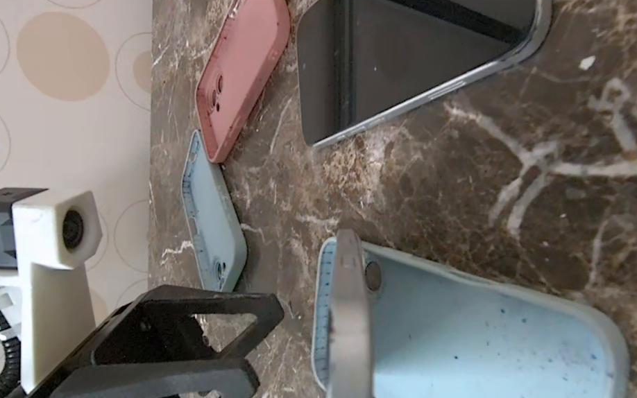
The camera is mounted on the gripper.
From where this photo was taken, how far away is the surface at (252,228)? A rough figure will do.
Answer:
~347mm.
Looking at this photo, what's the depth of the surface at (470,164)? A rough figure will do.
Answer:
~173mm.
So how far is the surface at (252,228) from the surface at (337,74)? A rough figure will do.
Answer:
~148mm.
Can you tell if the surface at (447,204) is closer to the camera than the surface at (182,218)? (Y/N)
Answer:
Y.
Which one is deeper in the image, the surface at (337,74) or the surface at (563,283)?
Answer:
The surface at (337,74).
